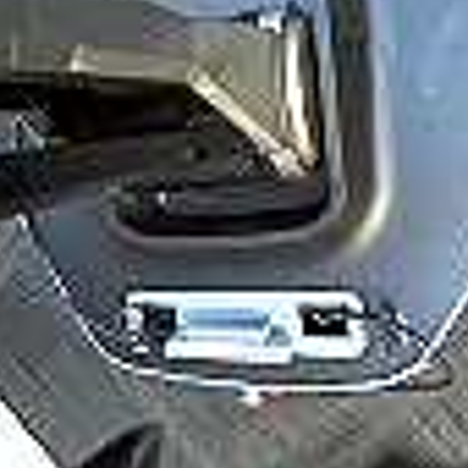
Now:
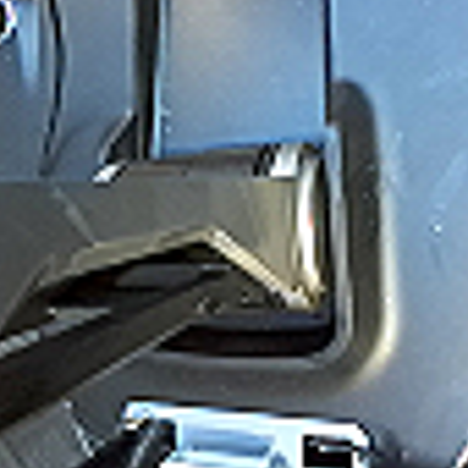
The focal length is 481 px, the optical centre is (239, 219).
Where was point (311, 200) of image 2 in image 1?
[299, 66]
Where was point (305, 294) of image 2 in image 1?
[298, 162]
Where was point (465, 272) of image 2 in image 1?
[457, 132]
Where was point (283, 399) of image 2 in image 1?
[279, 273]
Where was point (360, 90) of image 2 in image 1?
out of view
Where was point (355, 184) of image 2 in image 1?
[344, 48]
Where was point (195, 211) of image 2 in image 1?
[174, 42]
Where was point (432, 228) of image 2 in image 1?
[425, 90]
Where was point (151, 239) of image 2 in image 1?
[128, 59]
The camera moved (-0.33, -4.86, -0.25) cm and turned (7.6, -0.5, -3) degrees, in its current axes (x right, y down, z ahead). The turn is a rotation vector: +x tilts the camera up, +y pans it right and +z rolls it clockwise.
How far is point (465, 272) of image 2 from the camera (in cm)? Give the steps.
Same point in image 1: (457, 132)
Lens distortion: small
Corrected for the turn = (457, 132) rotated by (-7.6, 0.5, 3) degrees = (462, 208)
Parallax in y = 208 − 272 = -64 px
Pixels from centre = 208 − 219 = -11 px
Depth = (focal length × move down − pixels from centre × move ahead) / parallax = (481 × (-4.86) − (-11) × (-0.25)) / (-64) = (-2337.66 − 2.75) / (-64) = -2340.41 / (-64) = 36.6 cm
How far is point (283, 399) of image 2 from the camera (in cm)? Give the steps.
Same point in image 1: (279, 273)
Lens distortion: small
Corrected for the turn = (279, 273) rotated by (-7.6, 0.5, 3) degrees = (280, 341)
Parallax in y = 341 − 399 = -58 px
Pixels from centre = 341 − 219 = 122 px
Depth = (focal length × move down − pixels from centre × move ahead) / parallax = (481 × (-4.86) − 122 × (-0.25)) / (-58) = (-2337.66 − (-30.5)) / (-58) = -2307.16 / (-58) = 39.8 cm
